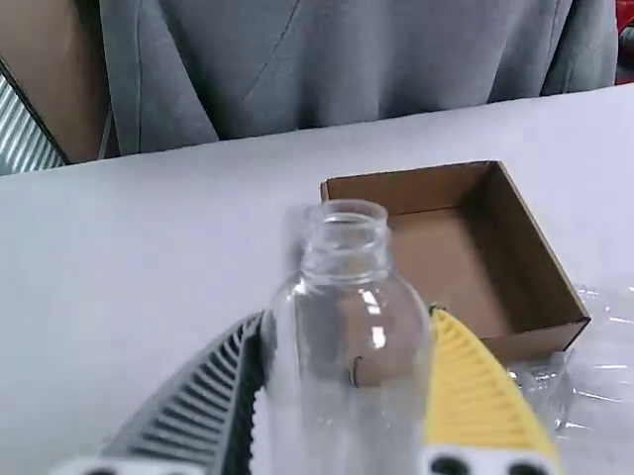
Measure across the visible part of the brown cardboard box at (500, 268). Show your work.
True span ≈ 16.8 cm
Endpoints: (402, 171), (573, 340)
Span in the image = √((573 - 402)² + (340 - 171)²) = 240 px
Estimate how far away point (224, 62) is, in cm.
41.6
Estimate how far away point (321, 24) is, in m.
0.394
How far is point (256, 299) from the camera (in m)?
0.354
